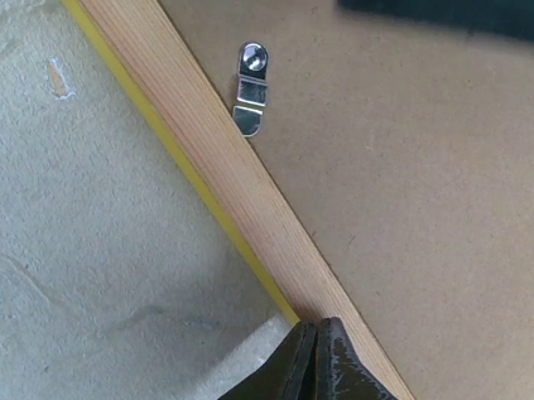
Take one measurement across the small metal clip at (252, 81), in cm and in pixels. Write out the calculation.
Actual span ≈ 2.4 cm
Edge pixels: (245, 136), (257, 43)
Span in pixels = √((257 − 245)² + (136 − 43)²) = 94 px
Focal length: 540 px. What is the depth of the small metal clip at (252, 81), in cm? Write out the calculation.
Distance from the camera = focal length × actual span ÷ span in pixels = 540 × 2.4 ÷ 94 = 13.8 cm
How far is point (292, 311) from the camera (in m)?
0.15
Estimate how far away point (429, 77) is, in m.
0.17
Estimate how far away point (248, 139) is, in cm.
14.4
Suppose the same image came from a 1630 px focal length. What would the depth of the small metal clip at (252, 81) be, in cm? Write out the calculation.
Distance from the camera = focal length × actual span ÷ span in pixels = 1630 × 2.4 ÷ 94 = 41.6 cm
